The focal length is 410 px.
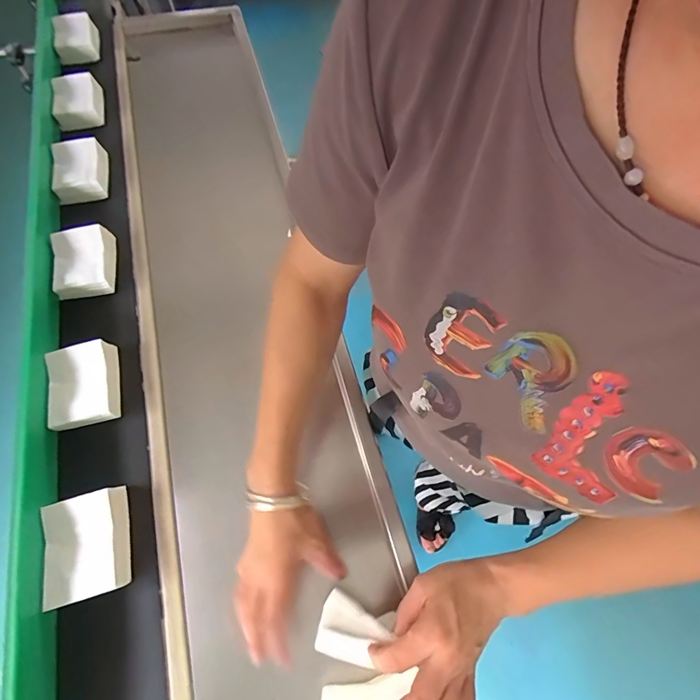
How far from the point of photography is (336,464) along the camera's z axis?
0.853 m

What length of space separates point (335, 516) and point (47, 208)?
0.733 m

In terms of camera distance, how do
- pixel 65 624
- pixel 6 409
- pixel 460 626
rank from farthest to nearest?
pixel 6 409
pixel 65 624
pixel 460 626

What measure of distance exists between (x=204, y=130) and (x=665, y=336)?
1.124m

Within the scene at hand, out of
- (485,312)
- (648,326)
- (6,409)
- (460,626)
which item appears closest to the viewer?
(648,326)

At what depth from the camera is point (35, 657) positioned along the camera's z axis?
37.9 cm

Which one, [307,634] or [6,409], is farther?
[6,409]

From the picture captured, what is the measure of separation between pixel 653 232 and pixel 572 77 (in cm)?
6.3

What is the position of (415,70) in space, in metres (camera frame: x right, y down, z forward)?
(0.028, -0.121, 0.176)

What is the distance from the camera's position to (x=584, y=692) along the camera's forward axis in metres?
1.071

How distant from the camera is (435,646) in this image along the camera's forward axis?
0.321m

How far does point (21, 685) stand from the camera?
1.188 feet

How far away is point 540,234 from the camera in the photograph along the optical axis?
7.13 inches

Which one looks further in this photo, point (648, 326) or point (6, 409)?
point (6, 409)

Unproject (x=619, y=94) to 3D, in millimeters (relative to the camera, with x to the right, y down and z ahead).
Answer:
(90, -86, 136)

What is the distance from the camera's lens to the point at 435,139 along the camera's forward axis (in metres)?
0.185

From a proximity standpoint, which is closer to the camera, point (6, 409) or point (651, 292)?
point (651, 292)

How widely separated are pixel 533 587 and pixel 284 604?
21.7cm

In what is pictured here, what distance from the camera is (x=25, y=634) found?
1.249 feet

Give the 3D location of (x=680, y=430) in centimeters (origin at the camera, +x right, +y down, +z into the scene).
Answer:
(14.9, 3.6, 18.3)

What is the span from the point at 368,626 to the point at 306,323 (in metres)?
0.287

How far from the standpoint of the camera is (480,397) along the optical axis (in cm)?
23.5

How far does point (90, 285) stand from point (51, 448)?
0.725ft
